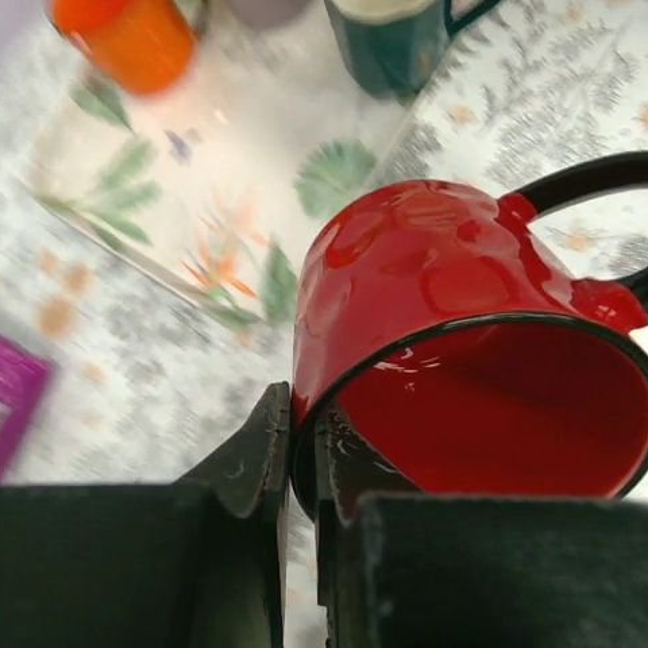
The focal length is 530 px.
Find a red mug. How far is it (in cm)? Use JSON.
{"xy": [485, 367], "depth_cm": 17.8}
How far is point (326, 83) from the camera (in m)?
0.430
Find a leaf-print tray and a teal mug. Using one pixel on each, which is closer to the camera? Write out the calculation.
Leaf-print tray: at (212, 181), depth ≈ 44.5 cm
Teal mug: at (392, 41), depth ≈ 32.6 cm
Compare the depths: 32.6 < 44.5
Closer to the camera: teal mug
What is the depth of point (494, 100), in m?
0.399
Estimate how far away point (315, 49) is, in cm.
43.7
